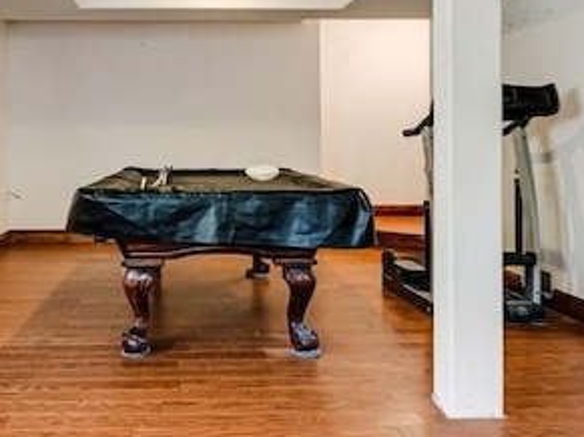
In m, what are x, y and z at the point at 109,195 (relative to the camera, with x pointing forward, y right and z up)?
(3.01, -0.89, 0.11)

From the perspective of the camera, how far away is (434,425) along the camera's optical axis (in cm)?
257

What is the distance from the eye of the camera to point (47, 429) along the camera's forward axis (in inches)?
91.8

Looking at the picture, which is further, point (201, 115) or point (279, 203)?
point (201, 115)

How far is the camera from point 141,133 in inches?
242

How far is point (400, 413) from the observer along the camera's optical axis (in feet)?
8.75

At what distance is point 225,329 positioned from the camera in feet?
12.1

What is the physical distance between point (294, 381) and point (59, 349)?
1203 mm

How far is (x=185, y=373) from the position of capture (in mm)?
2980

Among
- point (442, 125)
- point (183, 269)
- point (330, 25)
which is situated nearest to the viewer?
point (442, 125)

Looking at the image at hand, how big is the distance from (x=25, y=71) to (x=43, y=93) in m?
0.28

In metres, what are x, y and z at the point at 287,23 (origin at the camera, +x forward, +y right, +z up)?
(6.15, -0.05, 1.92)

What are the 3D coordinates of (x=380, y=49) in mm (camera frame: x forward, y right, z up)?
(7639, 1019, 2022)

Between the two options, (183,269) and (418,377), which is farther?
(183,269)

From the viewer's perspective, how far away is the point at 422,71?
7758 millimetres

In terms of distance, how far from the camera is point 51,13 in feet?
15.5

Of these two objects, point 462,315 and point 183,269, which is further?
point 183,269

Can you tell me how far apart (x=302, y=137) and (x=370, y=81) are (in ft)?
5.69

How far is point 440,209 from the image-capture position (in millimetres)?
2592

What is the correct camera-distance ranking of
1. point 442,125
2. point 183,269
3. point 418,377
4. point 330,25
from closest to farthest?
point 442,125
point 418,377
point 183,269
point 330,25

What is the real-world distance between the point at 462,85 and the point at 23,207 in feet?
16.0

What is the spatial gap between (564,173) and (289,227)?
1968mm

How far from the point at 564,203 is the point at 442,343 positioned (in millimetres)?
1936
